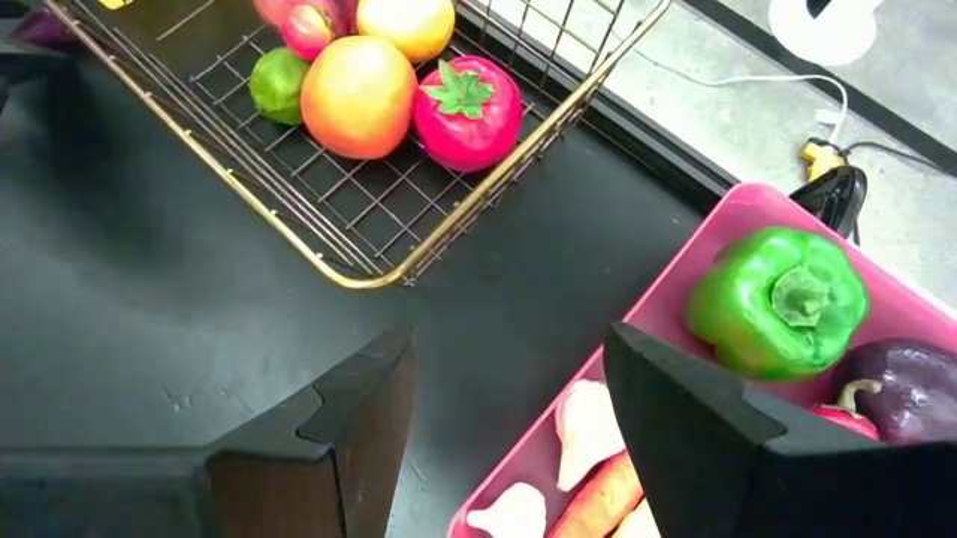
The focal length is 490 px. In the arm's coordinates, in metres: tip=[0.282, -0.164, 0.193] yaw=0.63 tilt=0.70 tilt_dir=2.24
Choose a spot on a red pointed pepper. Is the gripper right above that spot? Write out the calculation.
Red pointed pepper: at (842, 410)
Spot straight below the gripper: (504, 405)
Error right in the picture ≈ 0.170 m
Error up in the picture ≈ -0.005 m
Picture right, in the arm's axes = (cos(yaw), sin(yaw)) = (cos(0.63), sin(0.63)) = (0.808, 0.589)
Picture up, in the arm's axes = (-sin(yaw), cos(yaw)) = (-0.589, 0.808)
Move = error right × picture right + error up × picture up = 0.170 × (0.808, 0.589) + (-0.005) × (-0.589, 0.808) = (0.140, 0.096) m
New position = tip + move = (0.282, -0.164) + (0.140, 0.096) = (0.422, -0.068) m
Length of the move = √(0.140² + 0.096²) = 0.170 m
Lined up (within 0.02 m)? 0.170 ≥ 0.02, so no
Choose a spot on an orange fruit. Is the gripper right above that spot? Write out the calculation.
Orange fruit: at (361, 76)
Spot straight below the gripper: (504, 405)
Error right in the picture ≈ -0.082 m
Error up in the picture ≈ 0.179 m
Picture right, in the arm's axes = (cos(yaw), sin(yaw)) = (cos(0.63), sin(0.63)) = (0.808, 0.589)
Picture up, in the arm's axes = (-sin(yaw), cos(yaw)) = (-0.589, 0.808)
Move = error right × picture right + error up × picture up = -0.082 × (0.808, 0.589) + 0.179 × (-0.589, 0.808) = (-0.172, 0.096) m
New position = tip + move = (0.282, -0.164) + (-0.172, 0.096) = (0.110, -0.068) m
Length of the move = √((-0.172)² + 0.096²) = 0.197 m
Lined up (within 0.02 m)? 0.197 ≥ 0.02, so no
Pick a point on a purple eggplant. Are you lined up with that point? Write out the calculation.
Purple eggplant: at (912, 410)
Spot straight below the gripper: (504, 405)
Error right in the picture ≈ 0.201 m
Error up in the picture ≈ -0.006 m
Picture right, in the arm's axes = (cos(yaw), sin(yaw)) = (cos(0.63), sin(0.63)) = (0.808, 0.589)
Picture up, in the arm's axes = (-sin(yaw), cos(yaw)) = (-0.589, 0.808)
Move = error right × picture right + error up × picture up = 0.201 × (0.808, 0.589) + (-0.006) × (-0.589, 0.808) = (0.166, 0.114) m
New position = tip + move = (0.282, -0.164) + (0.166, 0.114) = (0.448, -0.050) m
Length of the move = √(0.166² + 0.114²) = 0.201 m
Lined up (within 0.02 m)? 0.201 ≥ 0.02, so no
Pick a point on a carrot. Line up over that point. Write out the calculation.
Carrot: at (606, 499)
Spot straight below the gripper: (504, 405)
Error right in the picture ≈ 0.053 m
Error up in the picture ≈ -0.050 m
Picture right, in the arm's axes = (cos(yaw), sin(yaw)) = (cos(0.63), sin(0.63)) = (0.808, 0.589)
Picture up, in the arm's axes = (-sin(yaw), cos(yaw)) = (-0.589, 0.808)
Move = error right × picture right + error up × picture up = 0.053 × (0.808, 0.589) + (-0.050) × (-0.589, 0.808) = (0.072, -0.009) m
New position = tip + move = (0.282, -0.164) + (0.072, -0.009) = (0.354, -0.173) m
Length of the move = √(0.072² + (-0.009)²) = 0.073 m
Lined up before the move (within 0.02 m)? 0.073 ≥ 0.02, so no
